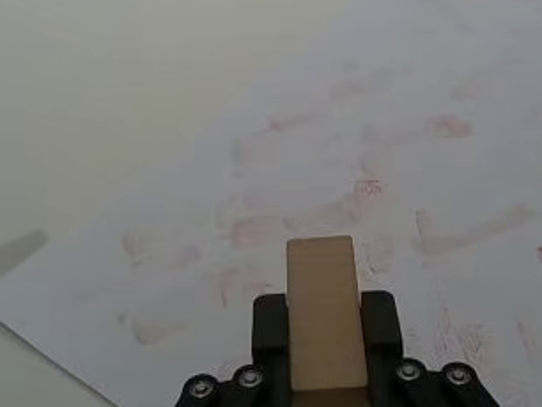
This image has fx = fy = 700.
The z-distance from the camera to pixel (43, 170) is 0.27 m.
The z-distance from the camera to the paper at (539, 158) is 0.25 m.
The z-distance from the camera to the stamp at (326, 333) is 0.17 m.
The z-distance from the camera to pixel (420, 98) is 0.28 m.
